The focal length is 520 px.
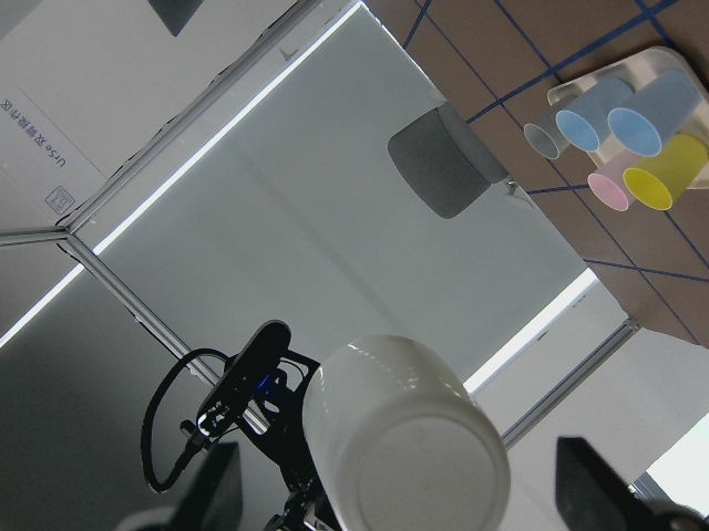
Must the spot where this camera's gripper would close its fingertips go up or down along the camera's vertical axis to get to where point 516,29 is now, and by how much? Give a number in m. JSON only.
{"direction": "up", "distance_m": 0.434}

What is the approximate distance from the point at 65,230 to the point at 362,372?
118.9 cm

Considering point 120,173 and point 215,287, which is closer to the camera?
point 120,173

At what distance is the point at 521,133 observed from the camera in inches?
42.82

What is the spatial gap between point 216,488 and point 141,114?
2443 mm

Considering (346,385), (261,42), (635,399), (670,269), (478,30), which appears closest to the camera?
(346,385)

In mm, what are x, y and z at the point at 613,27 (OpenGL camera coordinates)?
(323, 301, -646)

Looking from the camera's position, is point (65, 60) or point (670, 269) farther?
point (65, 60)

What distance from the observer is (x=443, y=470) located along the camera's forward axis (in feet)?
0.827

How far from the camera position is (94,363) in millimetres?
2254

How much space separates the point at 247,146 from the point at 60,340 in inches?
46.12

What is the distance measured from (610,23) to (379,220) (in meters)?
1.718

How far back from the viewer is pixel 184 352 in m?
1.263

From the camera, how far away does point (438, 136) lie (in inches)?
82.57

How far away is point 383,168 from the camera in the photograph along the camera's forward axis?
232.0cm

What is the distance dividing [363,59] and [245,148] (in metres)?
0.652

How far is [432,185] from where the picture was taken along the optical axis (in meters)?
2.127

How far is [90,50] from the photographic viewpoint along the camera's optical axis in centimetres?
221.3

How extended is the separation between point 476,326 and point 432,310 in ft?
0.764

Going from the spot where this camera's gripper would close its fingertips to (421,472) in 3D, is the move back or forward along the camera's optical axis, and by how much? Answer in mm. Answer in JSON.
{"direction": "forward", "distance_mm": 89}

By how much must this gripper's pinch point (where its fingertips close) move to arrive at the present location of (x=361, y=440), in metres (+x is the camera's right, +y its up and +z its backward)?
(-0.009, -0.025, -0.082)

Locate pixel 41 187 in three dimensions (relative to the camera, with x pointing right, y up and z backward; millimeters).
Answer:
(-1390, 345, -2265)

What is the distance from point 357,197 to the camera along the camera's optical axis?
2326 millimetres

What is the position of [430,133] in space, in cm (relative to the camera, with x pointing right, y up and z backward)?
(29.8, 53.8, -209.4)

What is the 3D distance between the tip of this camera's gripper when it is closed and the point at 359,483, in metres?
0.091

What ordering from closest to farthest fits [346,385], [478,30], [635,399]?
[346,385] < [478,30] < [635,399]
